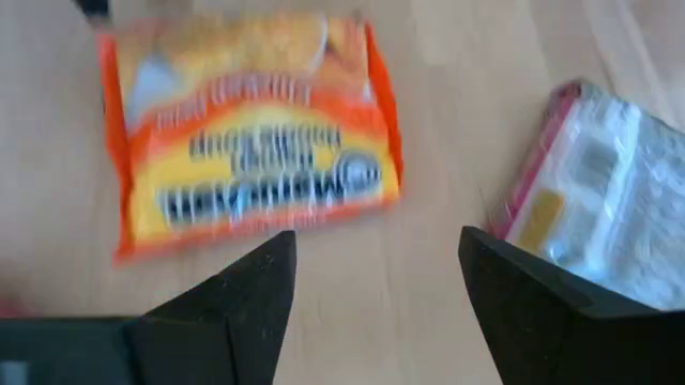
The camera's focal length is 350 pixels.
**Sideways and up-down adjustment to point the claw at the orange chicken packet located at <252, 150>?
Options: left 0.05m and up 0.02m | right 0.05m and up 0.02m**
left 0.05m and up 0.02m

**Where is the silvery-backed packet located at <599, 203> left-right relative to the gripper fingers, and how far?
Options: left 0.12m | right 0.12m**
right 0.12m

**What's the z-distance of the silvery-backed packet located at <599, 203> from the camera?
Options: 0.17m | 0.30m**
0.17m

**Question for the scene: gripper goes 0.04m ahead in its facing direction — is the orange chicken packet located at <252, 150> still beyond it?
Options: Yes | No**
Yes

